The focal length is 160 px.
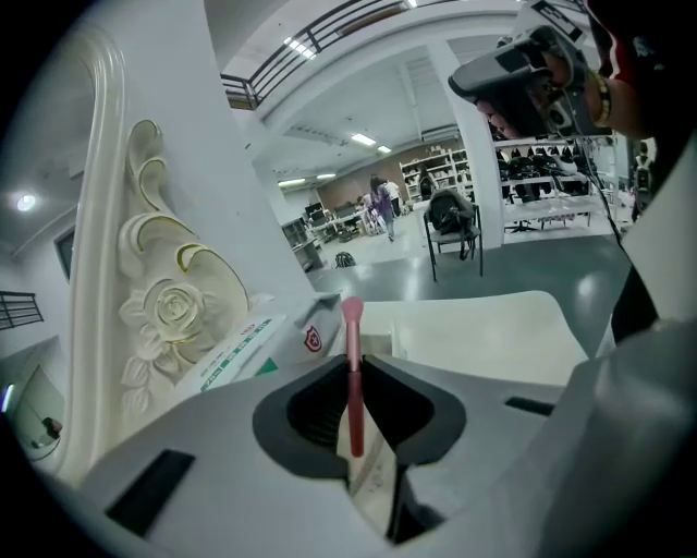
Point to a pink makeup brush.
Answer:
(353,375)

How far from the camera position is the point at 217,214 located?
0.20 metres

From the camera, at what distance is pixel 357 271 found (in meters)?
2.56

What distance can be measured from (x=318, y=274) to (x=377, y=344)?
3.02 m

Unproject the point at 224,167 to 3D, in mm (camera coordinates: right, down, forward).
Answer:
(-211, -182, 204)

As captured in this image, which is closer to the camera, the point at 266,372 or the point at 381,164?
the point at 266,372

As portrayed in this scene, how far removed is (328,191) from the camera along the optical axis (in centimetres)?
451.8

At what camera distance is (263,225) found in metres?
0.27

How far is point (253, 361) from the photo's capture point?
90 mm

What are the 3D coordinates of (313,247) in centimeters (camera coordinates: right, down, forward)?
(-81.9, -61.0, 347.4)

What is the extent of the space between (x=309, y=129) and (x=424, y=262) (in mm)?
3135

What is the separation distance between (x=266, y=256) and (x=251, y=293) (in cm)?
7.3

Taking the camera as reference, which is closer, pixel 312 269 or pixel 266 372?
pixel 266 372

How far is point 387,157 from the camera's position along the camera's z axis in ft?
13.08

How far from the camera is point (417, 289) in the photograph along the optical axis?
1637 millimetres

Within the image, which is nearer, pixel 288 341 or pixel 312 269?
pixel 288 341

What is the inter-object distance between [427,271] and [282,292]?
184.4 centimetres

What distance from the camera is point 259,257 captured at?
26.0 cm
